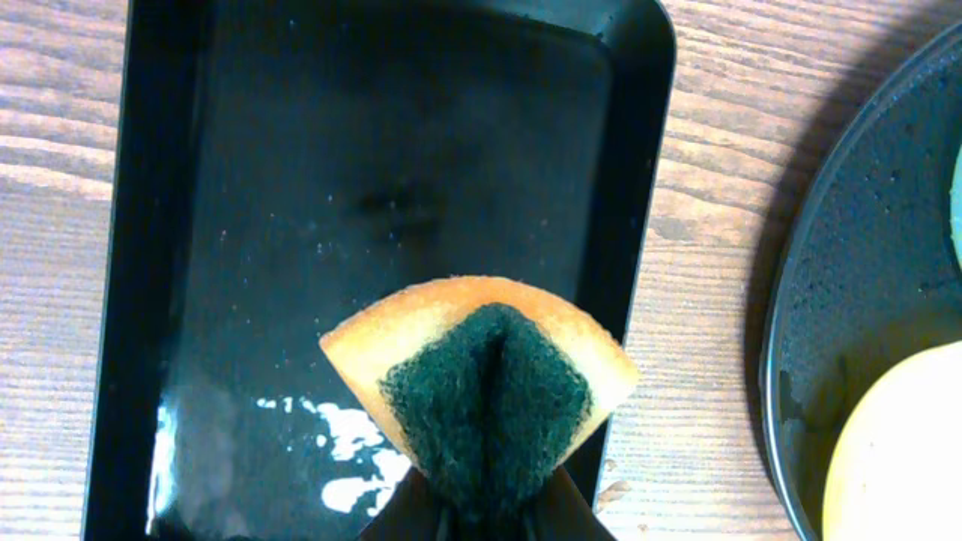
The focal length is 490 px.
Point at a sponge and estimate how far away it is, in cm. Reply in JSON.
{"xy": [486, 373], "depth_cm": 7.4}
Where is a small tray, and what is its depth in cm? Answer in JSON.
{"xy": [376, 145], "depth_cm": 20.8}
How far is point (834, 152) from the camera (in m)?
0.23
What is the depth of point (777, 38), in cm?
23.7
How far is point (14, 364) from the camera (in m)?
0.19
